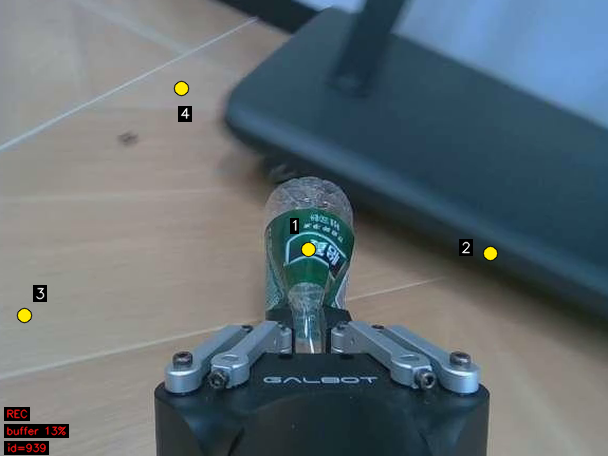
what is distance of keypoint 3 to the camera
approx. 10 in
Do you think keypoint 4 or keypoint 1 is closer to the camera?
keypoint 1
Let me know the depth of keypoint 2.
approx. 14 in
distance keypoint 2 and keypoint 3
approx. 13 in
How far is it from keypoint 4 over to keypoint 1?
approx. 14 in
